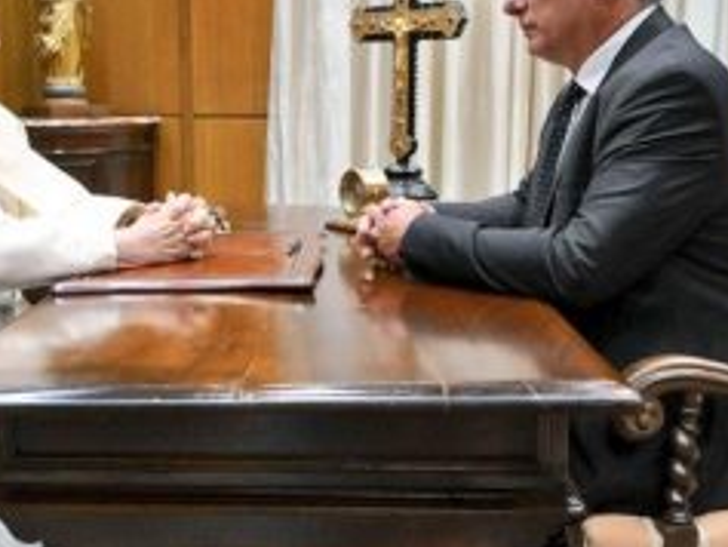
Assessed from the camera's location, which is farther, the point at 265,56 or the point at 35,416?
the point at 265,56

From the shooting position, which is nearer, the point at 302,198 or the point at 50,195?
the point at 50,195

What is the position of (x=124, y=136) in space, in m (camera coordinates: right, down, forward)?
(-0.98, -0.55, 4.54)

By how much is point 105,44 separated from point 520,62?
179 cm

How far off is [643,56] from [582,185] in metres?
0.22

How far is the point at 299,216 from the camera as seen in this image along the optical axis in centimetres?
263

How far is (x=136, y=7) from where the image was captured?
16.1 feet

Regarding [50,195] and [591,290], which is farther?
[50,195]

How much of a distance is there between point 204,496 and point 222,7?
4.03m

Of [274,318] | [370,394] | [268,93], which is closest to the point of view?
[370,394]

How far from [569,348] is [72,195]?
52.6 inches

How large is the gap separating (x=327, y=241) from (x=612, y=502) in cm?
77

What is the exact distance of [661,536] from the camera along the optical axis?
162cm

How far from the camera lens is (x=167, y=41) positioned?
4.92m

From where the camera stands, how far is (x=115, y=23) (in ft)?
16.1

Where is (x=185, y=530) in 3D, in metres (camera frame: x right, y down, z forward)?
(-0.19, 0.27, 1.17)

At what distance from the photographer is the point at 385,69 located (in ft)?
15.8

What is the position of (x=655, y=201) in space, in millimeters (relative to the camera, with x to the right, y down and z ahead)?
(413, -101, 1658)

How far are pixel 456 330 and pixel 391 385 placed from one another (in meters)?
0.33

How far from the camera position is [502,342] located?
4.38 ft

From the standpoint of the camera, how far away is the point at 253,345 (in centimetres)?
128

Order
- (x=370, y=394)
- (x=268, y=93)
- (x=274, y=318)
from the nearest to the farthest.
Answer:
(x=370, y=394) → (x=274, y=318) → (x=268, y=93)

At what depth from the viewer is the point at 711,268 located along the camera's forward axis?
177 centimetres
